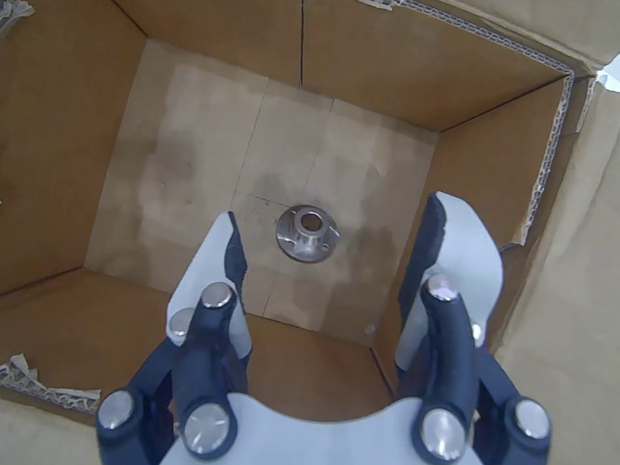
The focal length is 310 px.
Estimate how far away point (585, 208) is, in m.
0.146
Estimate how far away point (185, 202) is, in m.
0.288
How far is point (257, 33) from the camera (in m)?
0.205
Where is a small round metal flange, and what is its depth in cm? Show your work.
Location: (307, 233)
Opposite edges: (276, 224), (337, 244)
Size in pixels = √((337 − 276)² + (244 − 224)²) = 64 px
True size ≈ 6.1 cm
Depth = focal length × true size / size in pixels = 310 × 6.1 / 64 = 29.5 cm
